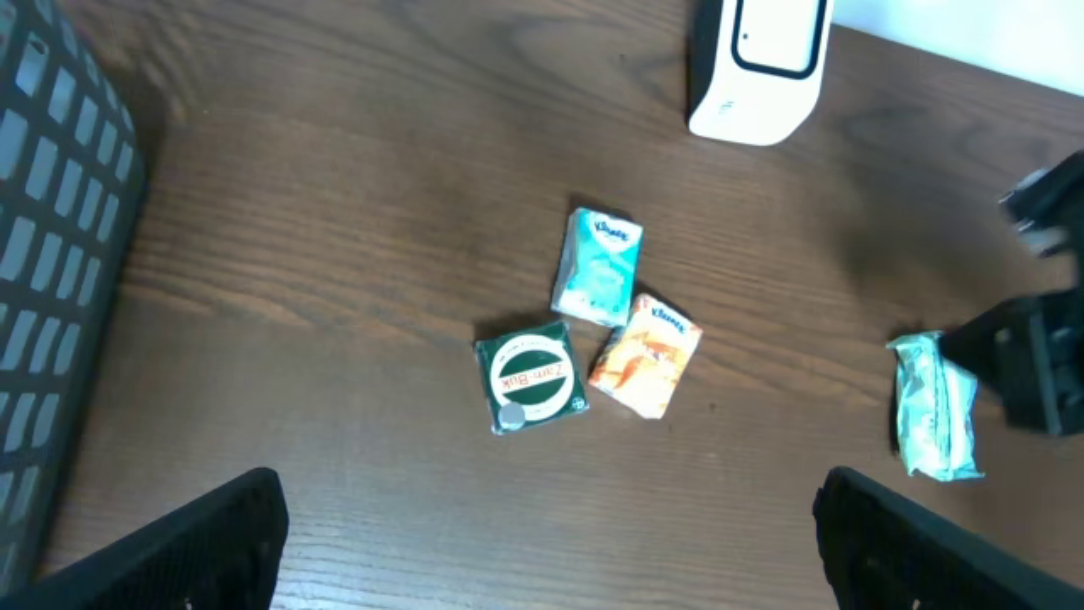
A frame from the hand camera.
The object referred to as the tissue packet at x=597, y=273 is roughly 76 millimeters long.
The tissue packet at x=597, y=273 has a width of 52 millimeters.
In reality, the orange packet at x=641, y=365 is 53 millimeters wide.
